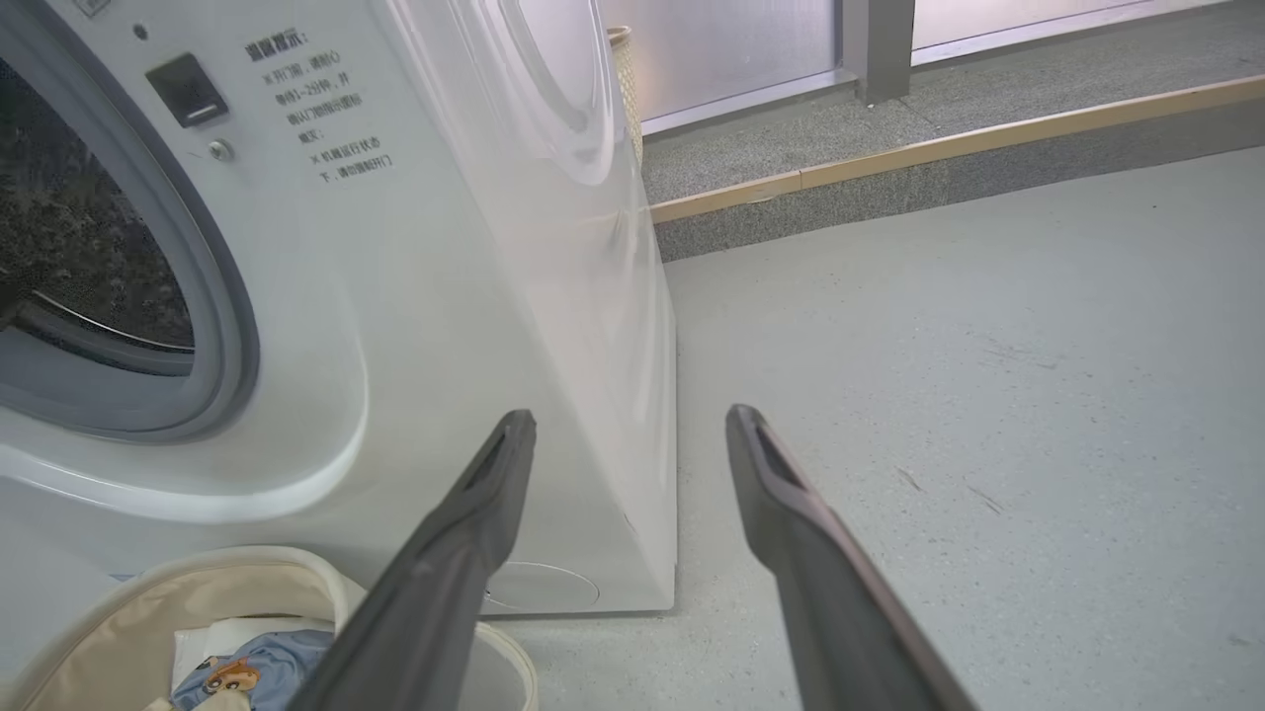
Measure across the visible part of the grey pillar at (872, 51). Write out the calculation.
True size: about 14.3 cm
Opposite edges: (840, 51), (911, 51)
Apparent size = 911 - 840 = 71 px
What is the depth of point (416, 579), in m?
0.068
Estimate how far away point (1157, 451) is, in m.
0.442
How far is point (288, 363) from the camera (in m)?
0.271
